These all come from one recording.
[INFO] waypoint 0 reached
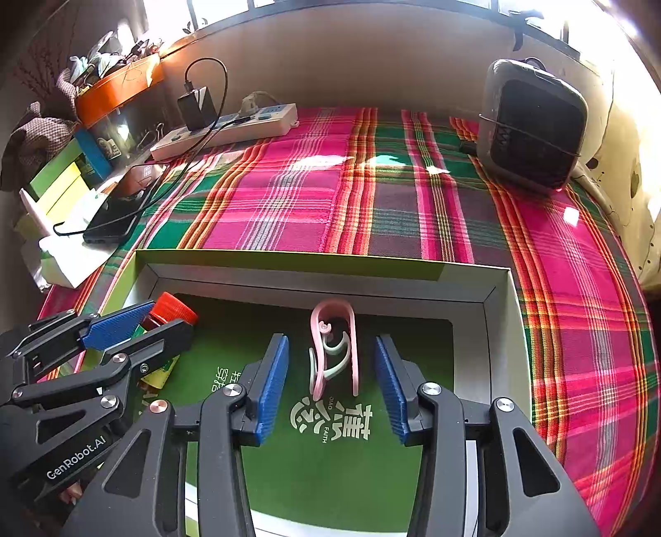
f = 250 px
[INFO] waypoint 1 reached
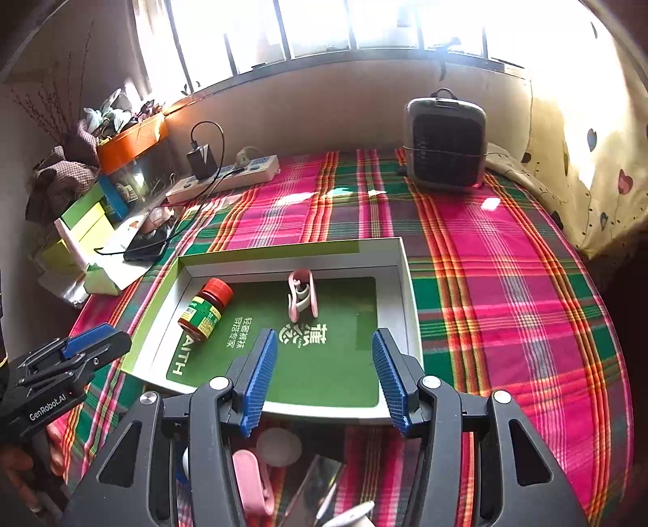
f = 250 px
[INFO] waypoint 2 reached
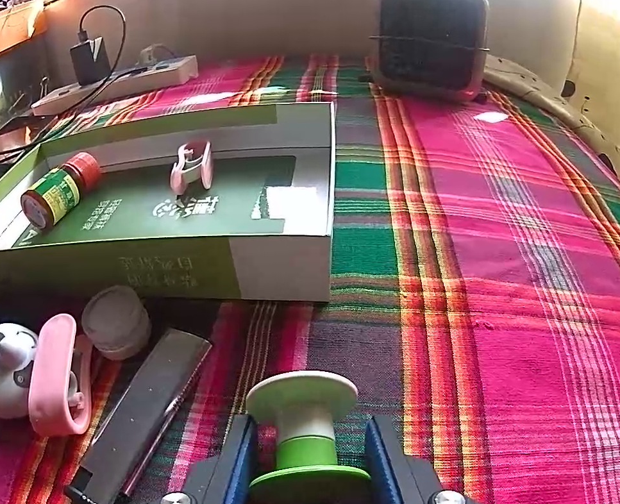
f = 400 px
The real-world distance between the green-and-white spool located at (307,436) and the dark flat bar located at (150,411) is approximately 2.2 in.
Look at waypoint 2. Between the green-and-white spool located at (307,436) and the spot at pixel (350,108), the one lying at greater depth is the spot at pixel (350,108).
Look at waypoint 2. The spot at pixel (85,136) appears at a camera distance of 10.4 in.
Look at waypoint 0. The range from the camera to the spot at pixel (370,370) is 4.8 in.
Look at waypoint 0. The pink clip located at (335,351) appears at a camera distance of 4.6 in.
